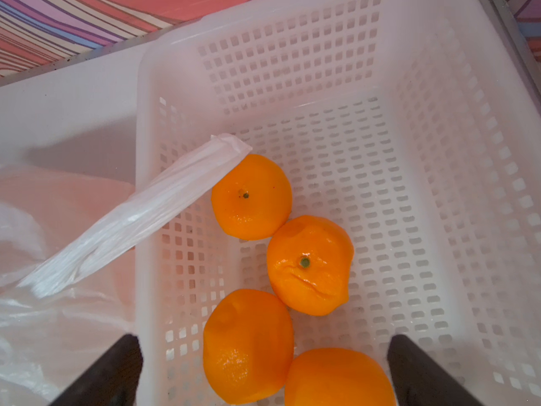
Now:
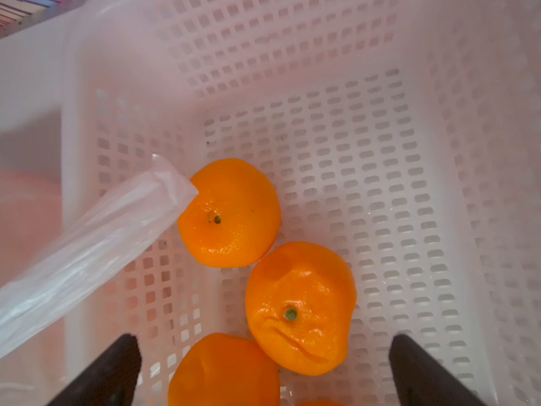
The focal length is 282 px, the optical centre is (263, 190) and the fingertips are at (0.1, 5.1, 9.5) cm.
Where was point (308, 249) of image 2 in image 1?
[316, 218]
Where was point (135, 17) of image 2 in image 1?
[191, 50]
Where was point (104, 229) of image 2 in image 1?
[190, 169]
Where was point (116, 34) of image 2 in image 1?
[176, 61]
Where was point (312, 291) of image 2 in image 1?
[321, 243]
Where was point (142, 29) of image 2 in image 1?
[195, 59]
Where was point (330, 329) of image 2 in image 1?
[335, 271]
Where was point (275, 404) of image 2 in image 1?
[290, 347]
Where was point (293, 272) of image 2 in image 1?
[306, 230]
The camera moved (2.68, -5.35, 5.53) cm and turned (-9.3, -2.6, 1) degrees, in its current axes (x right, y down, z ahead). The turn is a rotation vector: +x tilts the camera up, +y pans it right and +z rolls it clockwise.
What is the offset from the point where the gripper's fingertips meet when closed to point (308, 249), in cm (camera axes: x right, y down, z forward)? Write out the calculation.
In image 1: (316, 218)
Lens distortion: small
Without the rotation = (316, 218) rotated by (9.3, 2.6, -1) degrees = (329, 171)
Disparity in y = 171 - 249 = -78 px
Pixels from centre = 171 - 190 = -19 px
Depth = (focal length * move down - pixels from centre * move ahead) / disparity = (282 * (-5.35) - (-19) * 5.53) / (-78) = (-1508.7 - (-105.07)) / (-78) = -1403.63 / (-78) = 18.0 cm
Right of the camera ~ 2.9 cm
Down from the camera ~ 3.5 cm
Offset = (right, down, depth) - fingertips = (2.9, 3.5, 18.0) - (0.1, 5.1, 9.5) = (2.8, -1.6, 8.5) cm
If I closed now, would that point be between the fingertips? no
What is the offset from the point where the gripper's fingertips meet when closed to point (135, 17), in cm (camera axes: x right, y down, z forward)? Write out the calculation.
In image 1: (191, 50)
Lens distortion: small
Without the rotation = (191, 50) rotated by (9.3, 2.6, -1) degrees = (195, -9)
Disparity in x = 195 - 135 = 60 px
Pixels from centre = 195 - 263 = -68 px
Depth = (focal length * move right - pixels from centre * move ahead) / disparity = (282 * 2.68 - (-68) * 5.53) / 60 = (755.76 - (-376.04)) / 60 = 1131.8 / 60 = 18.9 cm
Right of the camera ~ -8.5 cm
Down from the camera ~ -10.8 cm
Offset = (right, down, depth) - fingertips = (-8.5, -10.8, 18.9) - (0.1, 5.1, 9.5) = (-8.6, -15.9, 9.4) cm
If I closed now, would that point be between the fingertips? no
